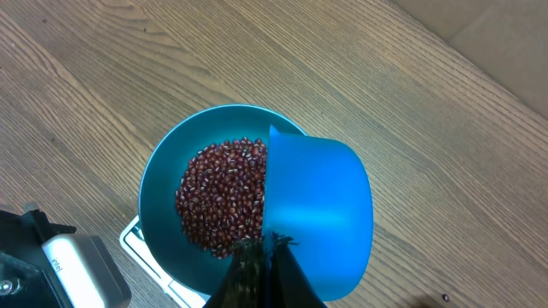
(1) What's the 3D distance the spot at pixel (383, 186) to the spot at pixel (497, 100)?
A. 10.0cm
B. 20.4cm
C. 4.9cm
Solution: B
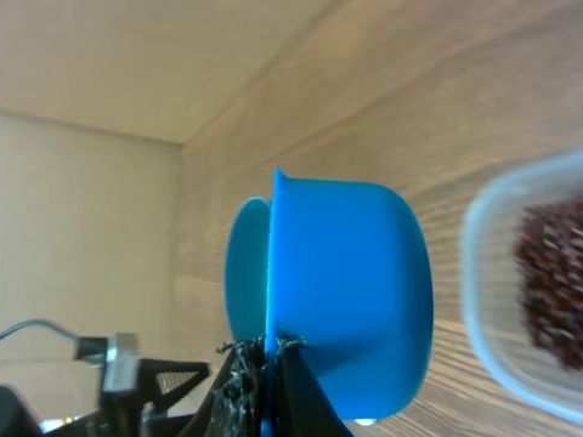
(2) What's the 3D distance the spot at pixel (497, 105) to the spot at pixel (553, 58)?
A. 9.0cm
B. 4.3cm
C. 6.2cm
Solution: B
